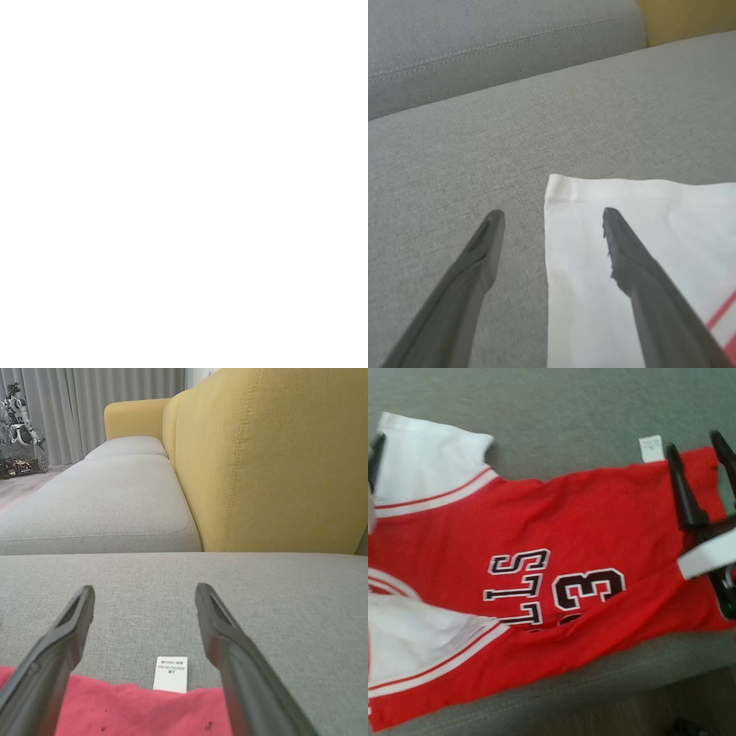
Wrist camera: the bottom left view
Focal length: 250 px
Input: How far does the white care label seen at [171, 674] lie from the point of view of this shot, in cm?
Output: That's 19.5 cm.
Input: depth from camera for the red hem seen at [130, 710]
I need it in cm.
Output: Estimated at 16.4 cm.
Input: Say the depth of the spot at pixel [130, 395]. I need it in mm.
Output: It's roughly 3190 mm from the lens.
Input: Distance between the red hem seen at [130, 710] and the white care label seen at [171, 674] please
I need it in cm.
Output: 4.3 cm
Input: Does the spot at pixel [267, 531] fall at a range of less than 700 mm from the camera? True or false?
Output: True.
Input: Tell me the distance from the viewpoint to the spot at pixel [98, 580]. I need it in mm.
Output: Around 316 mm.
